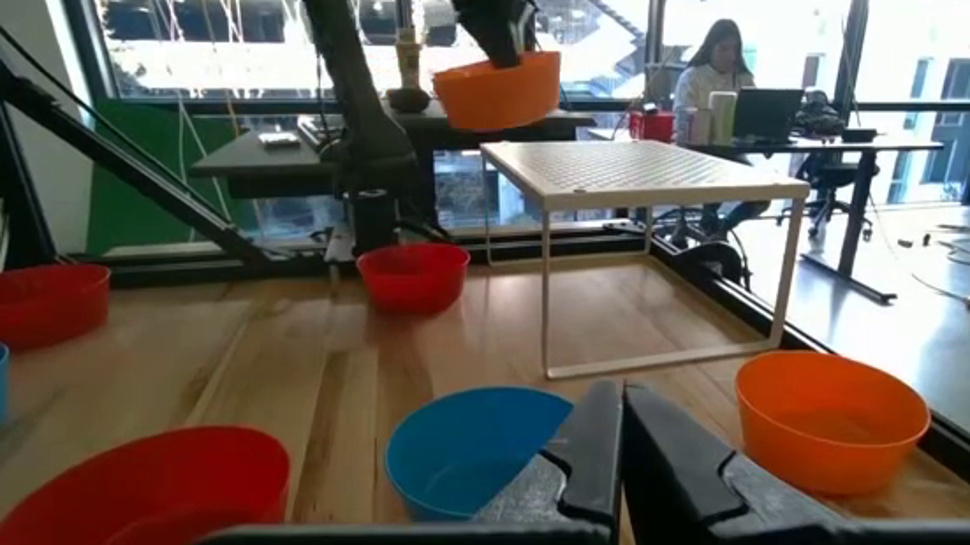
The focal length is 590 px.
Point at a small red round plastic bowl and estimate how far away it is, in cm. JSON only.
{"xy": [421, 276], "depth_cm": 59.7}
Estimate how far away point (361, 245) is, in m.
0.72
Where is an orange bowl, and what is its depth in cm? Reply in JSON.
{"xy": [495, 99], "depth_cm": 53.2}
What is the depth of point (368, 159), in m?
0.66
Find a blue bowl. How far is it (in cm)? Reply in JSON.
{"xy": [472, 436], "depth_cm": 37.4}
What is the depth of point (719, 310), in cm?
62.3
